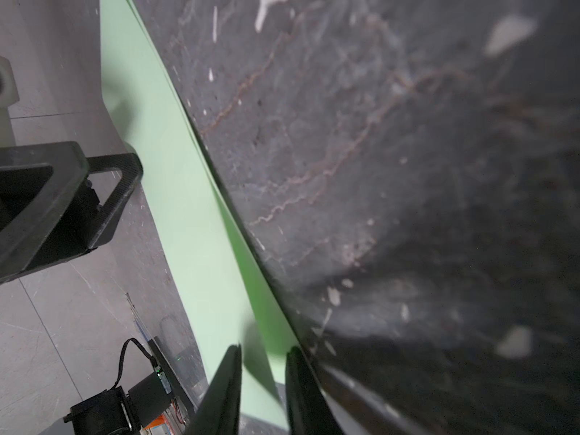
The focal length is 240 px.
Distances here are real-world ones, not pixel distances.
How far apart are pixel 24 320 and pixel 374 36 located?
794 mm

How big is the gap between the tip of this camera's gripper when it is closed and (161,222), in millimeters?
117

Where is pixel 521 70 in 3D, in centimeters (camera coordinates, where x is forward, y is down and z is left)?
(3.5, -1.8, -3.0)

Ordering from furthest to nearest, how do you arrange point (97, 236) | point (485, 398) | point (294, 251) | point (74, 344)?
point (74, 344) → point (97, 236) → point (294, 251) → point (485, 398)

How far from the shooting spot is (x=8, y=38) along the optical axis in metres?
0.419

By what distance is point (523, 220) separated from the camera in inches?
1.57

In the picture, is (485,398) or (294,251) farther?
(294,251)

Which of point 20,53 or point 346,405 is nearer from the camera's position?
point 346,405

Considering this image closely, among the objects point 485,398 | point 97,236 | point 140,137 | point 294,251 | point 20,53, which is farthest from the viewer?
point 20,53

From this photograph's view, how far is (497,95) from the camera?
1.47 inches

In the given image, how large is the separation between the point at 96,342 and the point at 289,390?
76.5 centimetres

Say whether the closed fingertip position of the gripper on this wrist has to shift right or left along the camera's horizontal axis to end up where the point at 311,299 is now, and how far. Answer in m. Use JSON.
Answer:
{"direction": "right", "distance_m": 0.018}

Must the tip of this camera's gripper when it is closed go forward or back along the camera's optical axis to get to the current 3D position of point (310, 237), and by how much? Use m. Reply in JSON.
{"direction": "back", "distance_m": 0.023}

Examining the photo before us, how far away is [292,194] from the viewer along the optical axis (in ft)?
0.230

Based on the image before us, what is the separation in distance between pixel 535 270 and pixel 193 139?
0.339 ft

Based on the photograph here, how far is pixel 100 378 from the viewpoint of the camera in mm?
604

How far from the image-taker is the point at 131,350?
60.8 cm

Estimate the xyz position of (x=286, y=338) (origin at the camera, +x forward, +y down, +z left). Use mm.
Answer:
(92, 43, 2)

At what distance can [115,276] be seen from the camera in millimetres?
607

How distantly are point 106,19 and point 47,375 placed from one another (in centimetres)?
77.8

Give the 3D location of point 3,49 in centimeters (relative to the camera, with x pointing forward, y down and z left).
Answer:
(41.6, -30.9, 56.1)

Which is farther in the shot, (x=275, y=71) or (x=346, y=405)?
(x=346, y=405)

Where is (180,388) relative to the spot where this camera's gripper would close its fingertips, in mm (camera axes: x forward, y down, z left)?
(281, 208, 166)

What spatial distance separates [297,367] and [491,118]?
76 millimetres

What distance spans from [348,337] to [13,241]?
0.531 feet

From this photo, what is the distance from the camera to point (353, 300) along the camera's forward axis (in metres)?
0.067

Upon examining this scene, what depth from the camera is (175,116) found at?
0.336 feet
